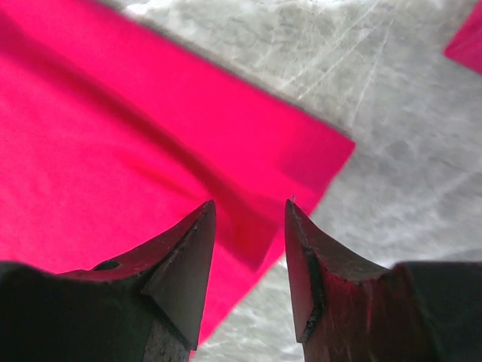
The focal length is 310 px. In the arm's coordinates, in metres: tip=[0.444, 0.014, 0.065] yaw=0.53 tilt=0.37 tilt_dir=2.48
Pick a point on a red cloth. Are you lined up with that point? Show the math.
Red cloth: at (478, 48)
Going straight down, the gripper lands at: (264, 158)
Error right in the image ≈ 0.094 m
Error up in the image ≈ 0.069 m
Image right, in the arm's axes = (cos(yaw), sin(yaw)) = (cos(0.53), sin(0.53)) = (0.863, 0.506)
Image up, in the arm's axes = (-sin(yaw), cos(yaw)) = (-0.506, 0.863)
Move = error right * image right + error up * image up = 0.094 * (0.863, 0.506) + 0.069 * (-0.506, 0.863) = (0.046, 0.107) m
Target = tip + move = (0.444, 0.014) + (0.046, 0.107) = (0.490, 0.121) m
Length of the move = sqrt(0.046^2 + 0.107^2) = 0.116 m
Lined up (within 0.02 m)? 0.116 >= 0.02, so no
